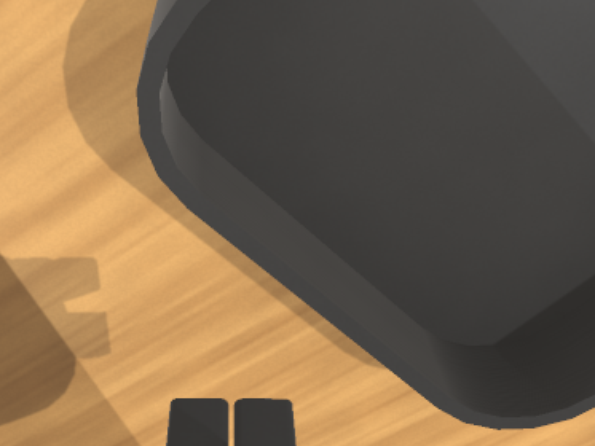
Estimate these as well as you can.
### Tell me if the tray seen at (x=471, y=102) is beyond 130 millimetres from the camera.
Yep

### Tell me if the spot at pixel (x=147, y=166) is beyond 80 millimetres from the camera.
Yep

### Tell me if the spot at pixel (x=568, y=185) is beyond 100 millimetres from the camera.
Yep

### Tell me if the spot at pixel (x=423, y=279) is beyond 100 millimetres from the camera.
Yep

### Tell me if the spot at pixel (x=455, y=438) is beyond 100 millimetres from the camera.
Yep

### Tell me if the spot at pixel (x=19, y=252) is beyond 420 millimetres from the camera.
Nope

